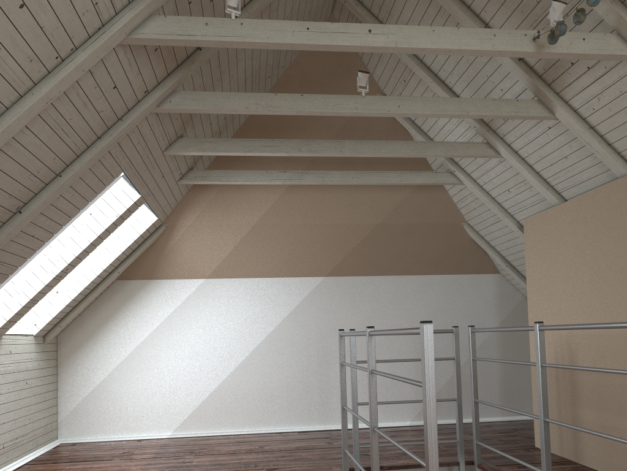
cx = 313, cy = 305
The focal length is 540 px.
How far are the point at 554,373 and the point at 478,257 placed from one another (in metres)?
1.57

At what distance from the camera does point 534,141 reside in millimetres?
3100

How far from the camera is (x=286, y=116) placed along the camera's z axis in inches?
152

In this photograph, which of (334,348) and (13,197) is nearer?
(13,197)

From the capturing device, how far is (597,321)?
295cm

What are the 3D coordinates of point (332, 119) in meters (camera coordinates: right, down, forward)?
(0.14, -1.35, 3.91)

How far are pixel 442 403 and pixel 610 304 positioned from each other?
6.82 feet

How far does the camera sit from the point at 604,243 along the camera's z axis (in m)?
2.88

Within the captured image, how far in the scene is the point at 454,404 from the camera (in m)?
4.70

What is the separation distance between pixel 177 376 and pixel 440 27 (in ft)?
10.8

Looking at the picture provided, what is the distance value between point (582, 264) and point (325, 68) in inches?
83.3

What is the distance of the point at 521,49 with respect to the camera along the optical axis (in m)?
2.11

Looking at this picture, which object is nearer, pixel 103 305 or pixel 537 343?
pixel 537 343

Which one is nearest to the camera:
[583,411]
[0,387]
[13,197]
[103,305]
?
[13,197]

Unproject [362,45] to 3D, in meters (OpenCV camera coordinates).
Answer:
(0.19, -0.98, 2.03)

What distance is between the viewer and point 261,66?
328cm

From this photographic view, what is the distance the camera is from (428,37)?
2.06 metres

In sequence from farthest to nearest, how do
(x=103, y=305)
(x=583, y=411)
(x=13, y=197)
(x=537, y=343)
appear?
(x=103, y=305) → (x=583, y=411) → (x=537, y=343) → (x=13, y=197)

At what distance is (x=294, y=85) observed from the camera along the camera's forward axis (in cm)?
375

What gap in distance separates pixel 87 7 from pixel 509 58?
197 cm

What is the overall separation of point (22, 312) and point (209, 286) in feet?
4.97

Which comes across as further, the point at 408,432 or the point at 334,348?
the point at 334,348

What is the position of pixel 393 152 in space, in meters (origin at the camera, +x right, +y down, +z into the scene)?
(0.49, -0.93, 3.28)
